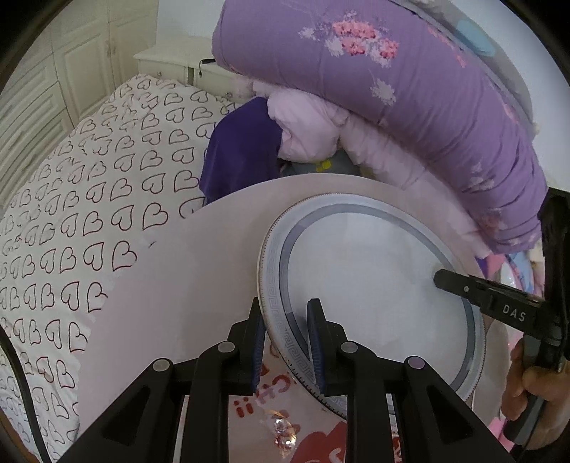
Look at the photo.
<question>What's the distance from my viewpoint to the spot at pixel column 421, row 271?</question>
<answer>19.3 cm.</answer>
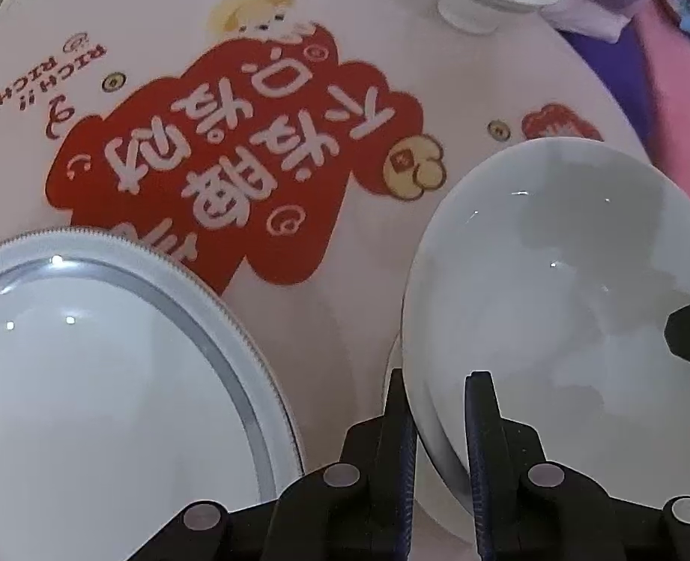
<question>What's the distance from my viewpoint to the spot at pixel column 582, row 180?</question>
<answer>14.1 cm.</answer>
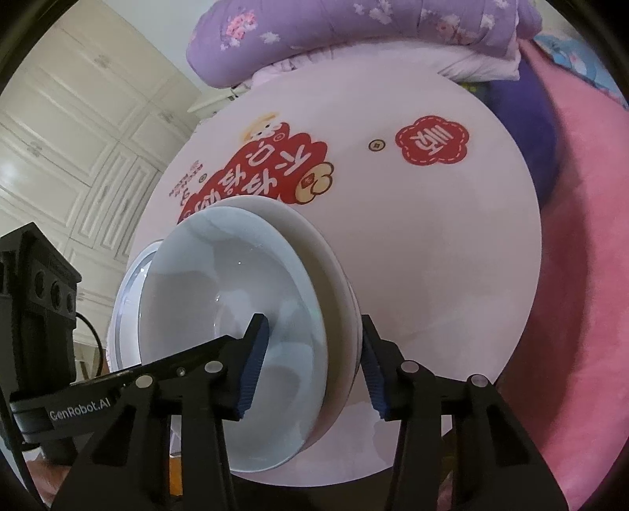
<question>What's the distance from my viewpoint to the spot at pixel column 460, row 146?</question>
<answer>16.7 cm.</answer>
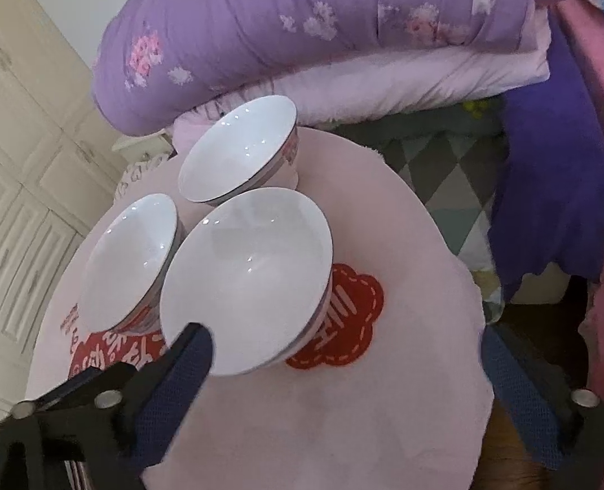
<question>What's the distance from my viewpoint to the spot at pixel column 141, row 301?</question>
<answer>20.5 cm.</answer>
